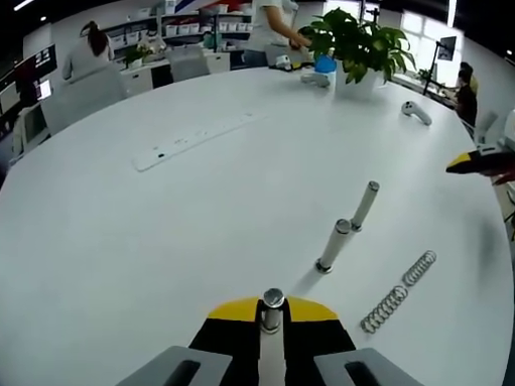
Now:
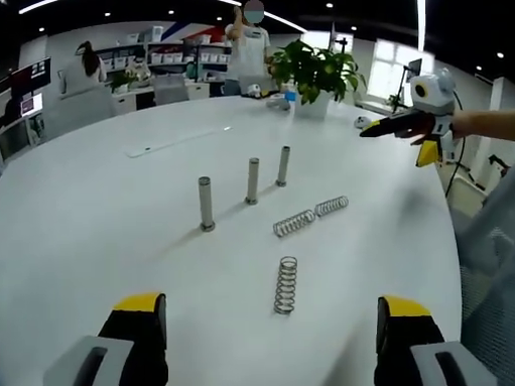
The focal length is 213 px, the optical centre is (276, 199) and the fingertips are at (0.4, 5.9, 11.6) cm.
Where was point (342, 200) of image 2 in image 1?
[428, 256]
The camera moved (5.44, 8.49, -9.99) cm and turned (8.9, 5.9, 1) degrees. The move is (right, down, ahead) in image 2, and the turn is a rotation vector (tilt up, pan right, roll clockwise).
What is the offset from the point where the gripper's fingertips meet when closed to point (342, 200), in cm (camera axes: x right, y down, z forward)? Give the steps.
Same point in image 1: (428, 256)
Lens distortion: too large to triangulate
Depth by eye ≈ 27.8 cm
Right of the camera ≈ 8.9 cm
Down from the camera ≈ 0.1 cm
Offset = (right, down, depth) - fingertips = (8.9, 0.1, 27.8) - (0.4, 5.9, 11.6) = (8.5, -5.8, 16.2) cm
Is that point where the fingertips would close? no
